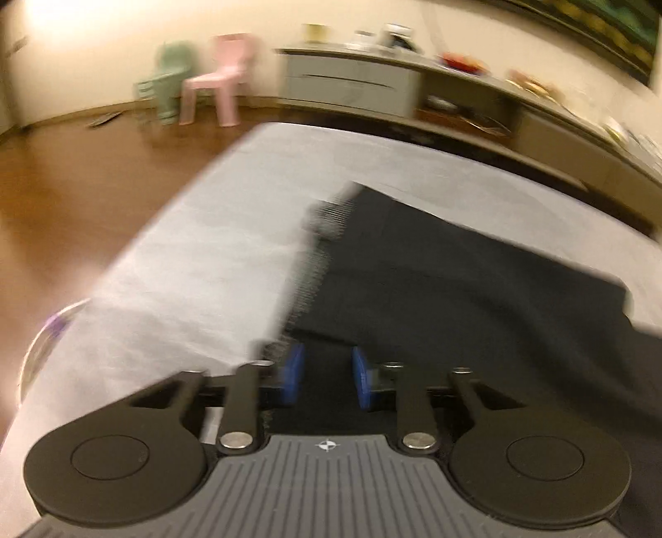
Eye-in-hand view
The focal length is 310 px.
the point at (x=560, y=87) distance to camera ... 1070 mm
camera range to the point at (x=96, y=255) ... 915 mm
less depth (the point at (x=283, y=172) vs the point at (x=215, y=223)) ... the point at (x=215, y=223)
the point at (x=478, y=205) camera depth ... 296 mm
the point at (x=401, y=42) range from camera ... 1110 mm
depth at the point at (x=285, y=218) ... 251 mm
